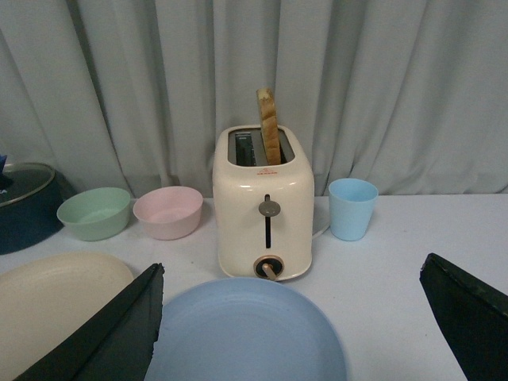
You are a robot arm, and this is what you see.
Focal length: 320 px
Query: How should the TCP move, along its own three axes, to reach the blue plate @ x=246, y=329 (cm)?
Result: Go 1.8 centimeters to the left, 25.1 centimeters down and 16.3 centimeters forward.
